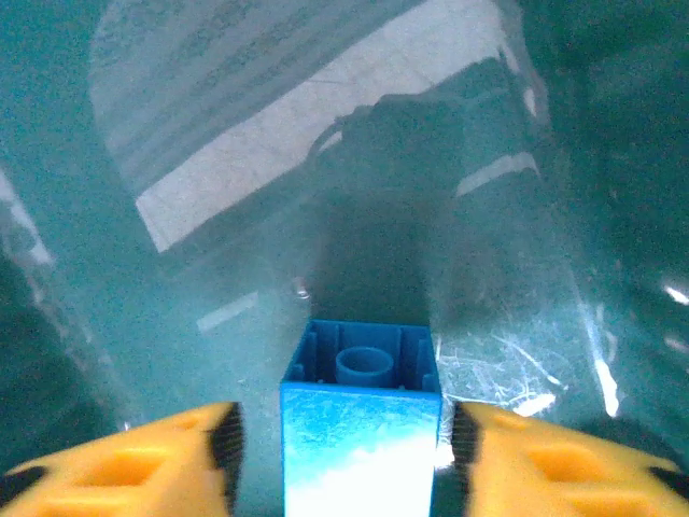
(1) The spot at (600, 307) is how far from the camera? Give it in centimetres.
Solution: 10.1 cm
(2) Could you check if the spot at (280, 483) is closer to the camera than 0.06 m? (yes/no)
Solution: no
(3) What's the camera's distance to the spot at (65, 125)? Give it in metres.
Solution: 0.104 m
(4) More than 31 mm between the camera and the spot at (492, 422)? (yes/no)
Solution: yes
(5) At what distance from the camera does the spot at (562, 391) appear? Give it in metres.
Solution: 0.109 m
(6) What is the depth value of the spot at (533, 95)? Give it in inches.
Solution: 3.5 in
